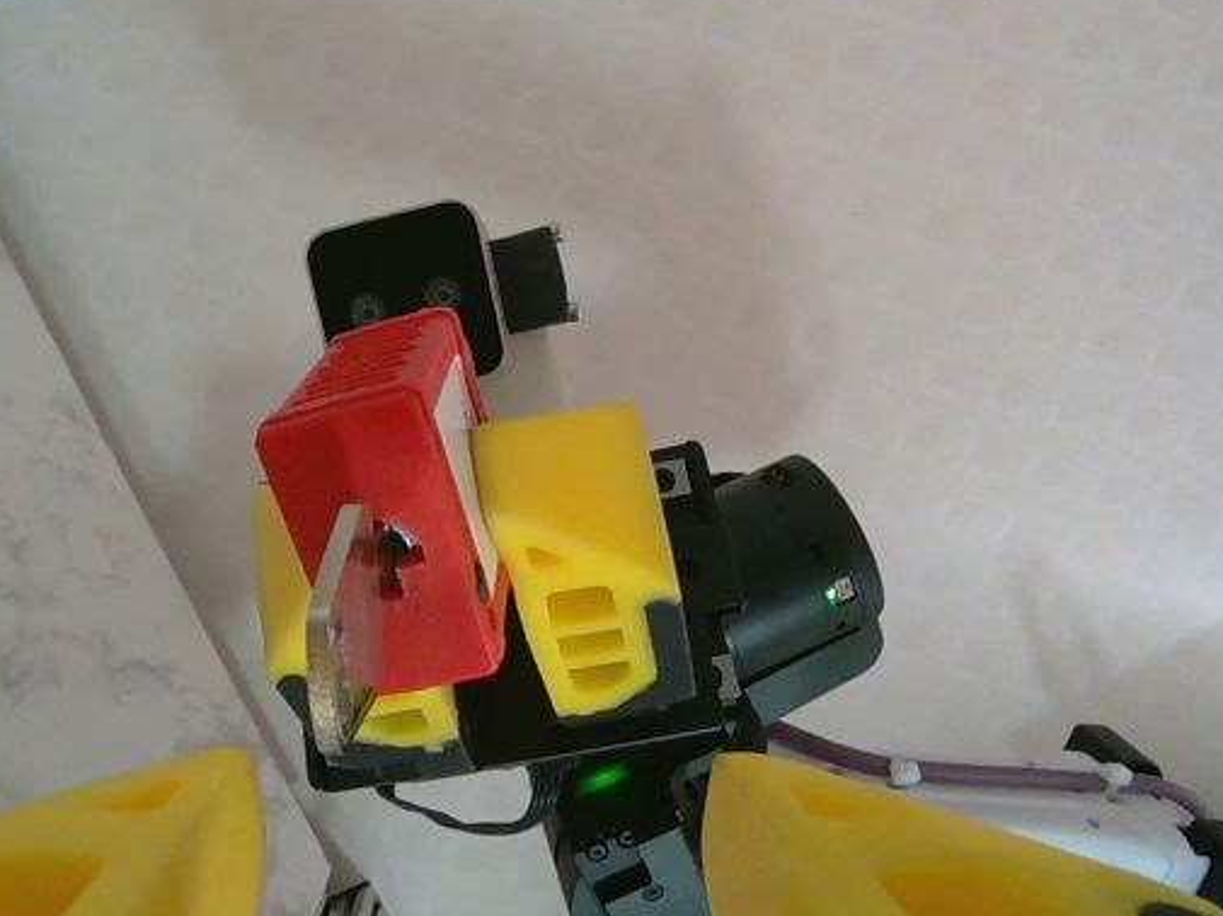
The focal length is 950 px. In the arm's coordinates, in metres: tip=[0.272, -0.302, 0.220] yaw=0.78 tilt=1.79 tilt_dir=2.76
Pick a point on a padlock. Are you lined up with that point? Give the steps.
Padlock: at (395, 497)
Spot straight below the gripper: left of the image
Gap right in the image ≈ -0.031 m, after correcting for the viewing angle (in raw pixels, the point is right of the landing spot)
Gap up in the image ≈ 0.015 m
Image right, in the arm's axes = (cos(yaw), sin(yaw)) = (cos(0.78), sin(0.78)) = (0.711, 0.703)
Image up, in the arm's axes = (-sin(yaw), cos(yaw)) = (-0.703, 0.711)
Move = gap right × image right + gap up × image up = -0.031 × (0.711, 0.703) + 0.015 × (-0.703, 0.711) = (-0.033, -0.011) m
New position = tip + move = (0.272, -0.302) + (-0.033, -0.011) = (0.239, -0.313) m
Length of the move = √((-0.033)² + (-0.011)²) = 0.035 m
Lined up (within 0.02 m)? 0.035 ≥ 0.02, so no
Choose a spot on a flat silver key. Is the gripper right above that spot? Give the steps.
Flat silver key: at (340, 636)
Spot straight below the gripper: left of the image
Gap right in the image ≈ -0.022 m, after correcting for the viewing angle (in raw pixels, the point is right of the landing spot)
Gap up in the image ≈ 0.001 m
Image right, in the arm's axes = (cos(yaw), sin(yaw)) = (cos(0.78), sin(0.78)) = (0.711, 0.703)
Image up, in the arm's axes = (-sin(yaw), cos(yaw)) = (-0.703, 0.711)
Move = gap right × image right + gap up × image up = -0.022 × (0.711, 0.703) + 0.001 × (-0.703, 0.711) = (-0.016, -0.015) m
New position = tip + move = (0.272, -0.302) + (-0.016, -0.015) = (0.256, -0.317) m
Length of the move = √((-0.016)² + (-0.015)²) = 0.022 m
Lined up (within 0.02 m)? 0.022 ≥ 0.02, so no
